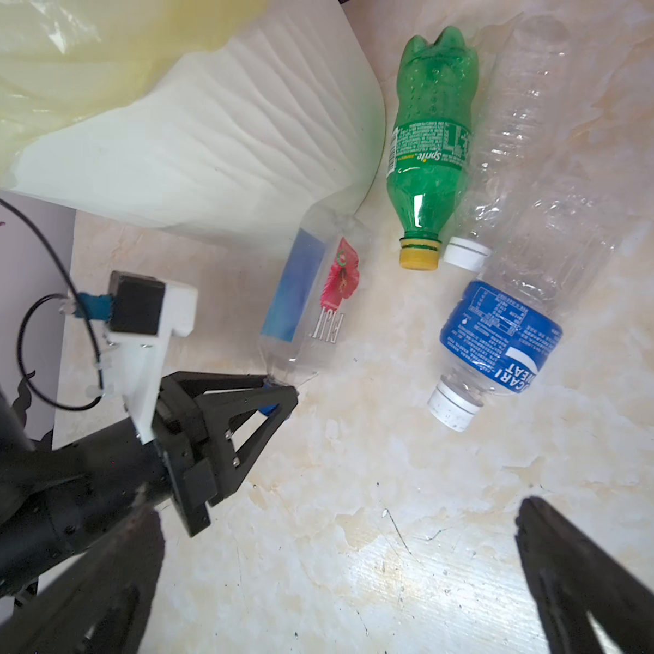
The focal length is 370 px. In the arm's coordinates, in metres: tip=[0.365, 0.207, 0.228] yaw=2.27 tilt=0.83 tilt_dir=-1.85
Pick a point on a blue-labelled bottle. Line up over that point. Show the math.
Blue-labelled bottle: pixel (499, 339)
Spot straight below the gripper: (484, 432)
Error right in the image ≈ 0.023 m
Error up in the image ≈ 0.057 m
Image right, in the arm's axes = (cos(yaw), sin(yaw)) = (cos(2.27), sin(2.27)) = (-0.644, 0.765)
Image up, in the arm's axes = (-sin(yaw), cos(yaw)) = (-0.765, -0.644)
Move = error right · image right + error up · image up = 0.023 · (-0.644, 0.765) + 0.057 · (-0.765, -0.644) = (-0.058, -0.019) m
New position = tip + move = (0.365, 0.207) + (-0.058, -0.019) = (0.307, 0.188) m
Length of the move = √((-0.058)² + (-0.019)²) = 0.061 m
Lined up to begin with (within 0.02 m)? 0.061 ≥ 0.02, so no
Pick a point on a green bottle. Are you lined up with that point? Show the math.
Green bottle: pixel (434, 142)
Spot straight below the gripper: (484, 432)
Error right in the image ≈ -0.008 m
Error up in the image ≈ 0.190 m
Image right, in the arm's axes = (cos(yaw), sin(yaw)) = (cos(2.27), sin(2.27)) = (-0.644, 0.765)
Image up, in the arm's axes = (-sin(yaw), cos(yaw)) = (-0.765, -0.644)
Move = error right · image right + error up · image up = -0.008 · (-0.644, 0.765) + 0.190 · (-0.765, -0.644) = (-0.140, -0.128) m
New position = tip + move = (0.365, 0.207) + (-0.140, -0.128) = (0.225, 0.079) m
Length of the move = √((-0.140)² + (-0.128)²) = 0.190 m
Lined up (within 0.02 m)? 0.190 ≥ 0.02, so no
